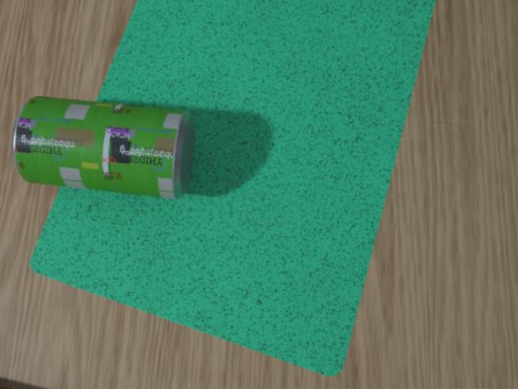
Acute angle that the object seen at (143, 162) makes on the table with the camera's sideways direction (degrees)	6°
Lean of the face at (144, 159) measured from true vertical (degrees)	63°
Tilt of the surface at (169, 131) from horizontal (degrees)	11°
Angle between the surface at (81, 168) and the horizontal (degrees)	47°
